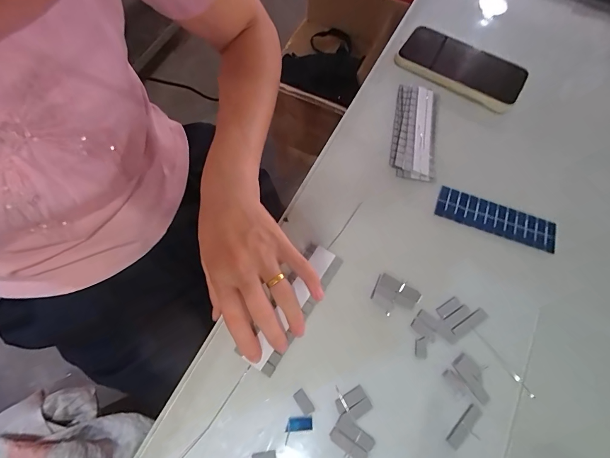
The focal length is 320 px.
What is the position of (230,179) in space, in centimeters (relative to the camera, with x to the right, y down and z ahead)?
(-6.6, -4.4, 28.8)

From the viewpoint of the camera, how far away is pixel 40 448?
1.909 ft

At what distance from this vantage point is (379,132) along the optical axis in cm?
38.4

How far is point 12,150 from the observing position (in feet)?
0.732

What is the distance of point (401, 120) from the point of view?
1.268 ft

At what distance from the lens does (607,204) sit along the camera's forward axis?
31.5 cm

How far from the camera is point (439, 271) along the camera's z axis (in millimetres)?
317

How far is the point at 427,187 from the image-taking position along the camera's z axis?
36.0cm

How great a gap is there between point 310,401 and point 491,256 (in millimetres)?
223

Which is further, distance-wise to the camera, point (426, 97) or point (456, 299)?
point (426, 97)

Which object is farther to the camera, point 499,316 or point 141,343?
point 141,343

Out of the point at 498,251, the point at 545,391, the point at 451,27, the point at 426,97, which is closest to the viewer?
the point at 545,391

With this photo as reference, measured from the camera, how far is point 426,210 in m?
0.349

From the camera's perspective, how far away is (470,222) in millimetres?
347

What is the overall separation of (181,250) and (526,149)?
1.899 feet

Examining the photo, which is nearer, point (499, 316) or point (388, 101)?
point (499, 316)

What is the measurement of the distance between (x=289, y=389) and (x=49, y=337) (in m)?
0.323

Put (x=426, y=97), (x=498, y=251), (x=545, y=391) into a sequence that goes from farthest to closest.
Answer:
(x=426, y=97) > (x=498, y=251) > (x=545, y=391)

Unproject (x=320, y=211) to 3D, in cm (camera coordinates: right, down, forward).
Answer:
(1.7, -1.9, 34.8)

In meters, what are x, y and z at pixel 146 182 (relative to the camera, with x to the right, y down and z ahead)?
(-0.182, -0.053, 0.372)

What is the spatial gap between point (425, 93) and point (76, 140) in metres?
0.372

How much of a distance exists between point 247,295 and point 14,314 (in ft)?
1.052

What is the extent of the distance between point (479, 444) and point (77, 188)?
1.317 feet
